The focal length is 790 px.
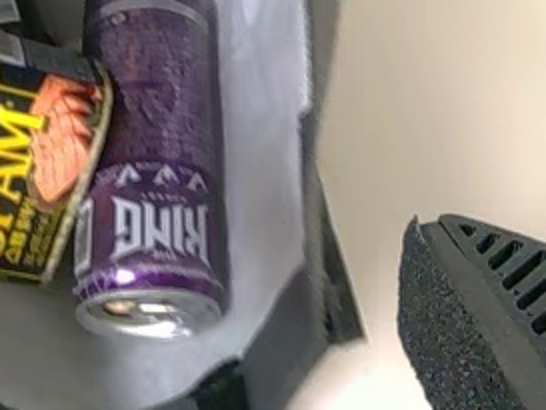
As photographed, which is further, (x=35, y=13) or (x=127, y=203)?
(x=35, y=13)

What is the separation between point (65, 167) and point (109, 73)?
0.053m

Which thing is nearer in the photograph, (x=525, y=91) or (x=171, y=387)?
(x=171, y=387)

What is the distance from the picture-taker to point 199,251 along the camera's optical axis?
291 millimetres

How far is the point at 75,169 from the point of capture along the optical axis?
0.957 ft

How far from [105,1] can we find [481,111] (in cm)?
17.2

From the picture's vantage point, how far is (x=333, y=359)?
311mm

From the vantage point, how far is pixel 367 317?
0.317 metres

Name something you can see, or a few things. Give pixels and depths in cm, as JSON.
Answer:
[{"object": "purple can", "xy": [155, 93], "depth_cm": 31.7}, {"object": "SPAM tin", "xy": [21, 173], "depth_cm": 28.4}]

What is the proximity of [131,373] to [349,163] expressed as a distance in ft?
0.421

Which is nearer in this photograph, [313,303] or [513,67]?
[313,303]

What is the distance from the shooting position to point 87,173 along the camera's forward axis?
29.4cm

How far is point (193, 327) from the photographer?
308 millimetres

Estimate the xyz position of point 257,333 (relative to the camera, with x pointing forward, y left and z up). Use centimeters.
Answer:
(29.1, 0.6, -4.7)

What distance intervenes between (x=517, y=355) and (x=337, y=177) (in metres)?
0.260

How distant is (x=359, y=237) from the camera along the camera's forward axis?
0.332 meters

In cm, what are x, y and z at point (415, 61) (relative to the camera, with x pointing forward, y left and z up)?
(36.6, -6.4, 6.6)

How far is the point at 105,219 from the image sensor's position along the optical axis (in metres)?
0.290
